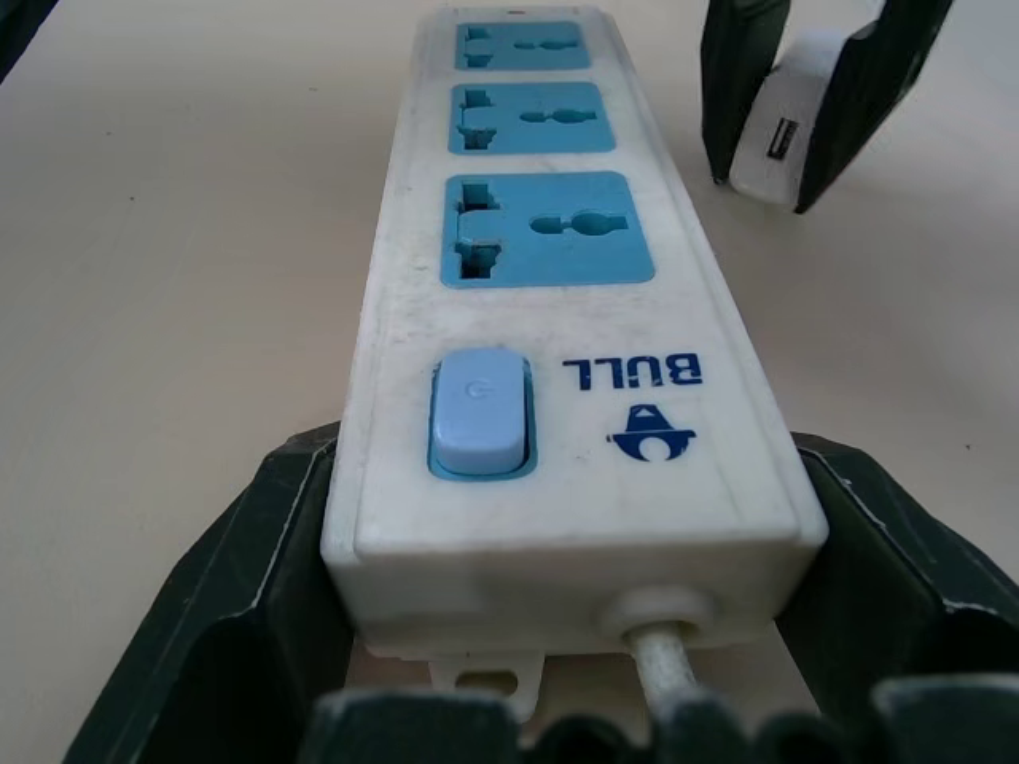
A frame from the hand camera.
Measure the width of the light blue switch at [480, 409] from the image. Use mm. I'd say 10 mm.
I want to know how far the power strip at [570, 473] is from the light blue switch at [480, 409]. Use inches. Roughly 0.5 in in a straight line.
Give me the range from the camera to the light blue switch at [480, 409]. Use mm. 69 mm.
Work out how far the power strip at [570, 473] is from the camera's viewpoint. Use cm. About 6.8 cm.
